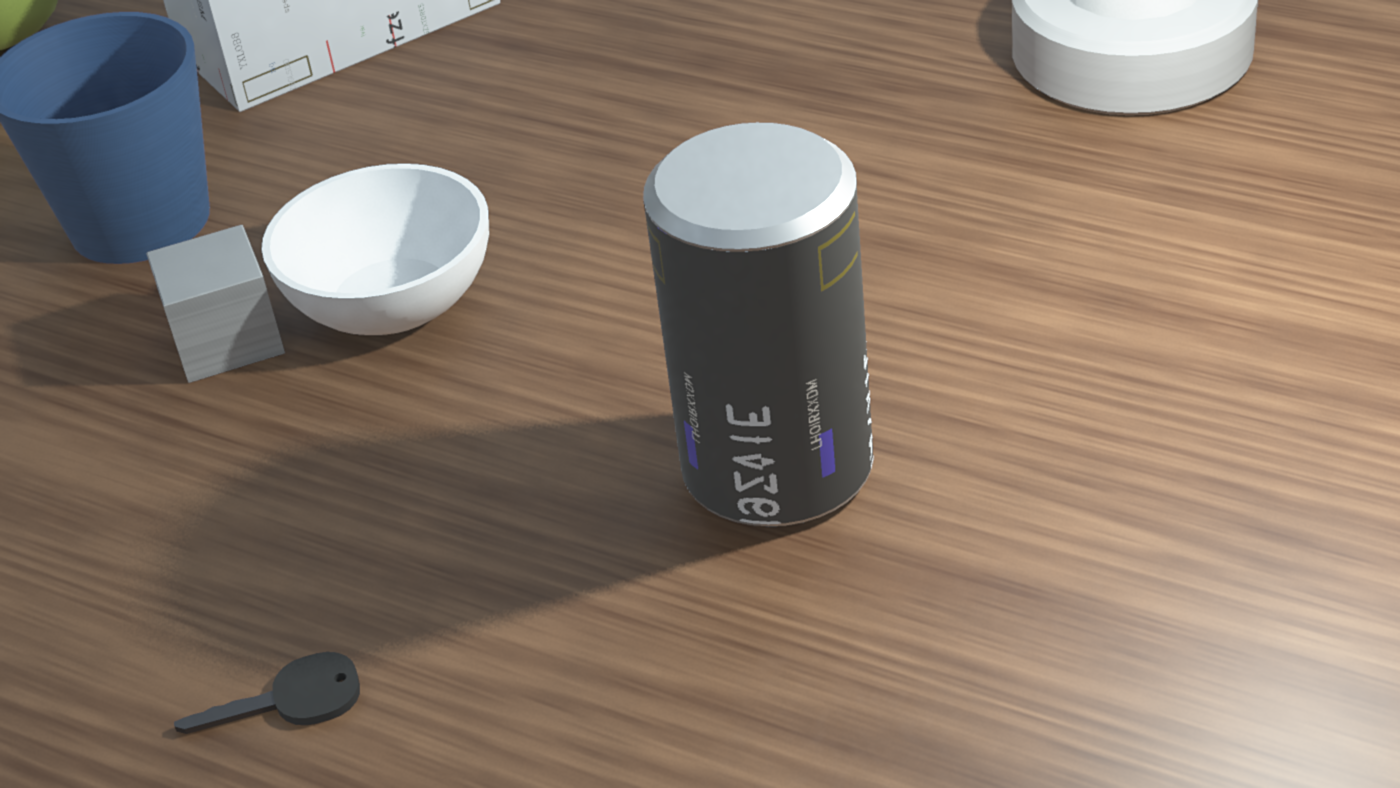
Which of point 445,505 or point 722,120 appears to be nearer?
point 445,505

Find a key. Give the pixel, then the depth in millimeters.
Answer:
(292, 695), 673 millimeters

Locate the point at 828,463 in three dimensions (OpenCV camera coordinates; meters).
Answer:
(0.042, 0.023, 0.698)

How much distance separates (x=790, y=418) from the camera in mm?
680

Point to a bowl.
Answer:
(379, 247)

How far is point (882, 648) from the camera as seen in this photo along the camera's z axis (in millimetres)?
668

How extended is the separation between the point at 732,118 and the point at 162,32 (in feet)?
0.778

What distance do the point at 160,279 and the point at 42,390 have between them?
6.6cm

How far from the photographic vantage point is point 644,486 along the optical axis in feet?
2.417

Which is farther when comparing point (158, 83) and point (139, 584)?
point (158, 83)

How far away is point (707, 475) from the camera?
0.707m

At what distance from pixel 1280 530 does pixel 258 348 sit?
1.239ft

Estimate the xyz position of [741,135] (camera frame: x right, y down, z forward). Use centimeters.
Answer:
(1.3, -8.2, 67.6)

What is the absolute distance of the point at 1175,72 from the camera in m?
0.864

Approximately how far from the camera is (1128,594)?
676mm

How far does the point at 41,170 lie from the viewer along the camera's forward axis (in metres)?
0.839

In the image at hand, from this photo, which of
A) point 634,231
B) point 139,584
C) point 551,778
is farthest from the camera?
point 634,231

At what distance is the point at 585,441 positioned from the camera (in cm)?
75.8
